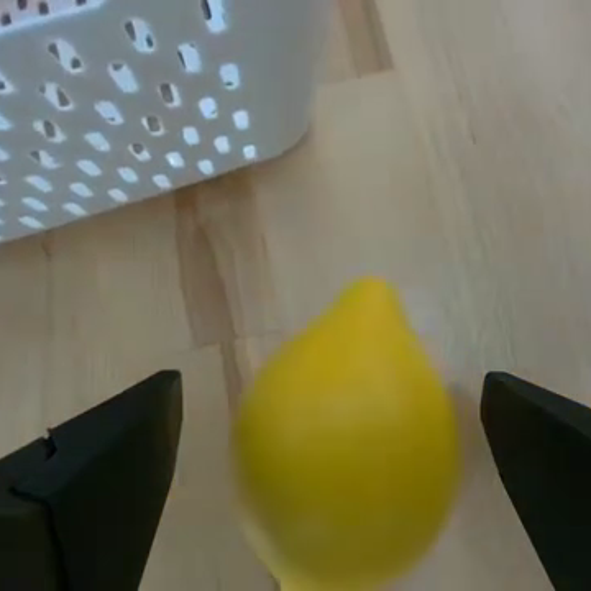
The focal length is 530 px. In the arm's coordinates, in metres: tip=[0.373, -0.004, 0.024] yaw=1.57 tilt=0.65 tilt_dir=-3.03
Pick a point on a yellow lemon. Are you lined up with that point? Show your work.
Yellow lemon: pixel (347, 434)
Going straight down, the gripper lands at: (334, 395)
Error right in the picture: about 0.002 m
Error up in the picture: about -0.008 m
Picture right, in the arm's axes = (cos(yaw), sin(yaw)) = (cos(1.57), sin(1.57)) = (0.001, 1.000)
Picture up, in the arm's axes = (-sin(yaw), cos(yaw)) = (-1.000, 0.001)
Move = error right * picture right + error up * picture up = 0.002 * (0.001, 1.000) + (-0.008) * (-1.000, 0.001) = (0.008, 0.002) m
New position = tip + move = (0.373, -0.004) + (0.008, 0.002) = (0.381, -0.002) m
Length of the move = sqrt(0.008^2 + 0.002^2) = 0.008 m
Lined up (within 0.02 m)? 0.008 < 0.02, so yes
